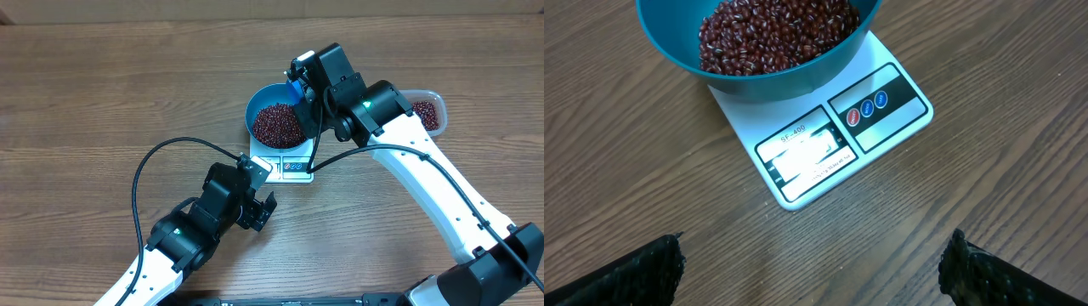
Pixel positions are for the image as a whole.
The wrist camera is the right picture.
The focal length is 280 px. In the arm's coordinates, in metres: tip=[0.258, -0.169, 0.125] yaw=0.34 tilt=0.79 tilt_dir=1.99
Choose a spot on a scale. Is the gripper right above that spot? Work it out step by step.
Scale: pixel (836, 135)
Spot straight below the gripper: (829, 250)
Offset right in the image ≈ 0.008 m
Offset up in the image ≈ 0.091 m
Image right, in the arm's axes = (cos(yaw), sin(yaw)) = (cos(0.34), sin(0.34)) = (0.943, 0.333)
Image up, in the arm's axes = (-sin(yaw), cos(yaw)) = (-0.333, 0.943)
Move = offset right * image right + offset up * image up = 0.008 * (0.943, 0.333) + 0.091 * (-0.333, 0.943) = (-0.023, 0.088) m
Target = tip + move = (0.258, -0.169) + (-0.023, 0.088) = (0.235, -0.081) m
Distance to move = sqrt((-0.023)^2 + 0.088^2) = 0.091 m
Lined up (within 0.02 m)? 0.091 >= 0.02, so no
